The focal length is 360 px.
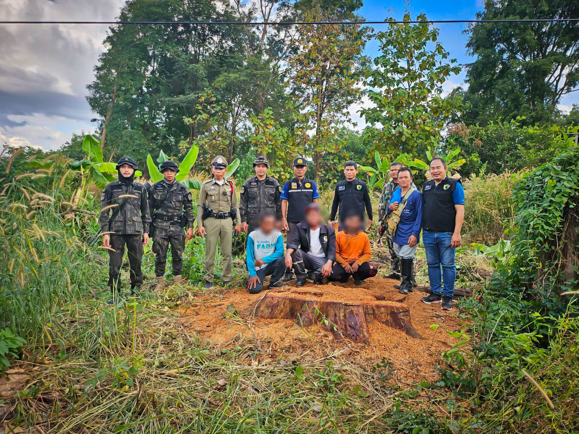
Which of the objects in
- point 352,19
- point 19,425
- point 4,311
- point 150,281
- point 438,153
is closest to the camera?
point 19,425

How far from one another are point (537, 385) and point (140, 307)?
297 cm

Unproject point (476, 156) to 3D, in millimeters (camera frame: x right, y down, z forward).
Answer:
(7419, -2419, 14398)

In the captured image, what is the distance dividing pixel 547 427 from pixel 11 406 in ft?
11.0

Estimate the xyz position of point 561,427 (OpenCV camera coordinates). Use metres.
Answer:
(1.56, 1.21, 2.09)

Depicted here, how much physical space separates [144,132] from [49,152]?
1740 centimetres

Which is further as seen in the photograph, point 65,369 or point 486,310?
point 486,310

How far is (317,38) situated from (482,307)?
9.66 metres

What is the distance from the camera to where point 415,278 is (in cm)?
631

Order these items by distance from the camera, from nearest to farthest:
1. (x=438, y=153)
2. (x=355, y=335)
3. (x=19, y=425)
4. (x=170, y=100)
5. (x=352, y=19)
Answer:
(x=19, y=425) → (x=355, y=335) → (x=438, y=153) → (x=352, y=19) → (x=170, y=100)

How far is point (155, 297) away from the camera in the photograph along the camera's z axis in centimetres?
462

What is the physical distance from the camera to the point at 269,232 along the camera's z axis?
5113 mm

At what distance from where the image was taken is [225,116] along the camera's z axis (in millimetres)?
17359

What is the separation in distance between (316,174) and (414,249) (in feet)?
22.8

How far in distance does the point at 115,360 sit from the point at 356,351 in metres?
1.99

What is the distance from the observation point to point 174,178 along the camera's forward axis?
219 inches

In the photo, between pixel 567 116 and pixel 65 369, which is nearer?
pixel 65 369

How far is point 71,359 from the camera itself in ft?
9.66

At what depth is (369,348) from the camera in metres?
3.27

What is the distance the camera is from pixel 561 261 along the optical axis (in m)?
3.31

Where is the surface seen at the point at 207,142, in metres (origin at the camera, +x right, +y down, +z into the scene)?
(-3.04, -2.77, 13.48)

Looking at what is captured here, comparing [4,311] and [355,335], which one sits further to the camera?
[355,335]

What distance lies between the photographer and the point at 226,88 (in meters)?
20.7
